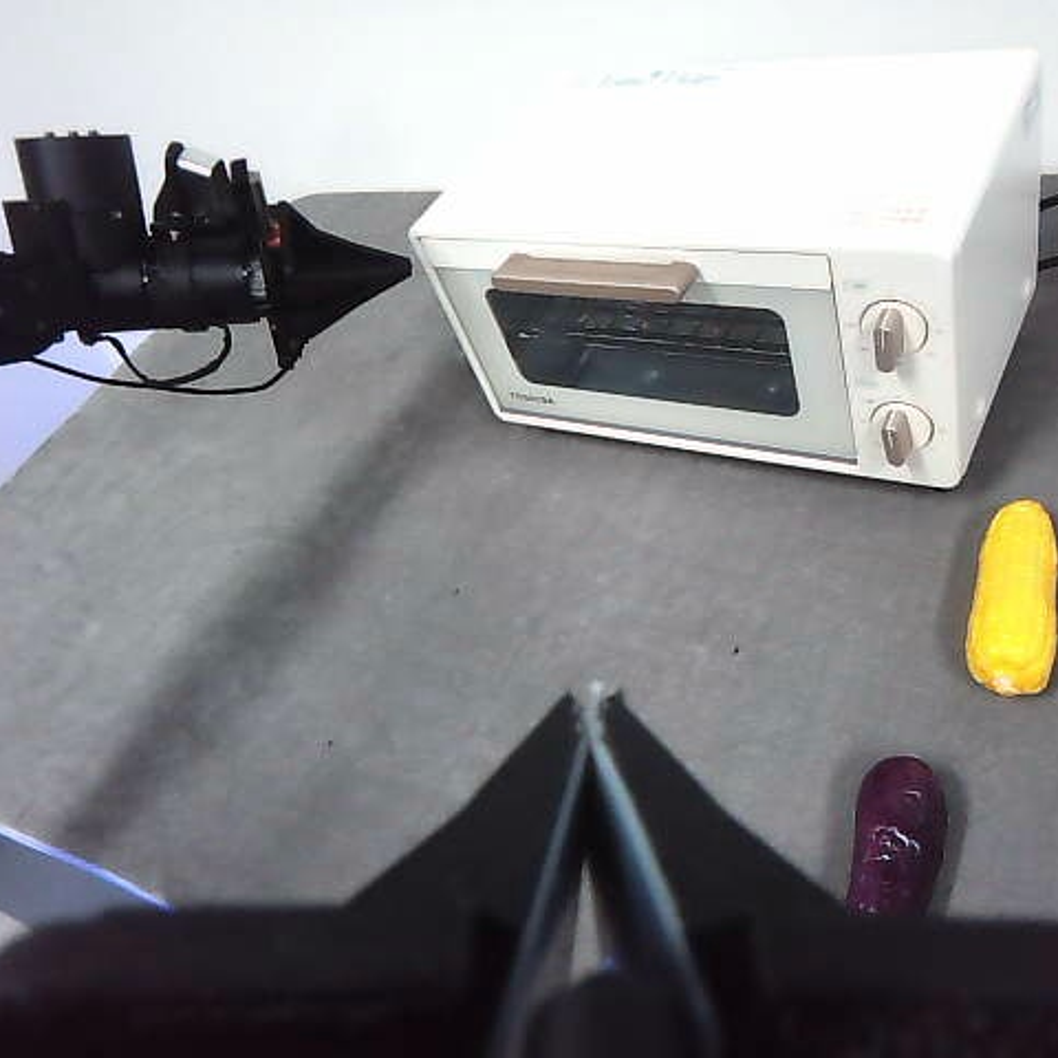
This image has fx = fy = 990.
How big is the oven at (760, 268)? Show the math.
True size ~ 41.4 cm
Edge pixels: (422, 268), (1034, 268)
Size in pixels = 1034 - 422 = 612 px
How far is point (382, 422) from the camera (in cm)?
87.9
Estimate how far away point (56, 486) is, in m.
0.951
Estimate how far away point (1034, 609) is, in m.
0.540
